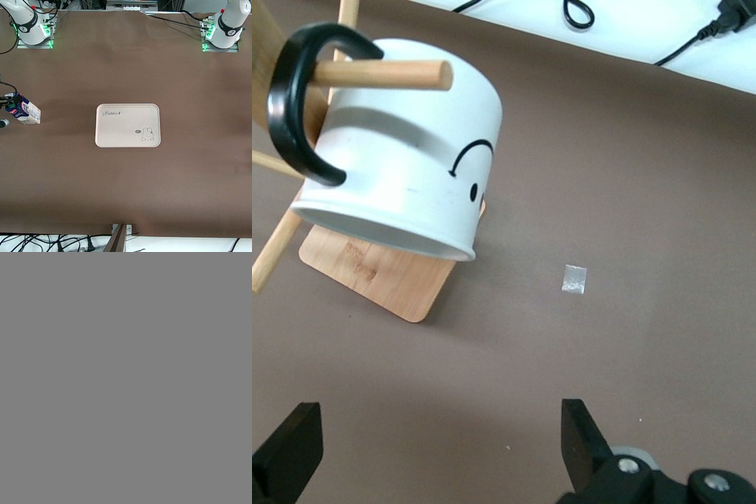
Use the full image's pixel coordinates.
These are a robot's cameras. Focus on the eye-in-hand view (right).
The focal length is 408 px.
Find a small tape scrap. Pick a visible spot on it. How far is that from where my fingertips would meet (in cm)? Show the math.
Where the fingertips would meet: at (443, 410), depth ≈ 16.4 cm
Small tape scrap: at (574, 278), depth ≈ 45.3 cm
Forward = object depth - fingertip depth = 45.3 - 16.4 = 28.9 cm
Right of the fingertips ≈ 12.7 cm
Down from the fingertips ≈ -3.7 cm
Straight-line distance = √(forward² + right² + down²) = √(28.9² + 12.7² + (-3.7)²) = 31.8 cm
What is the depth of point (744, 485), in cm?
9.5
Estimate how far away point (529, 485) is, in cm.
41.7
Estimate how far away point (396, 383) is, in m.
0.44
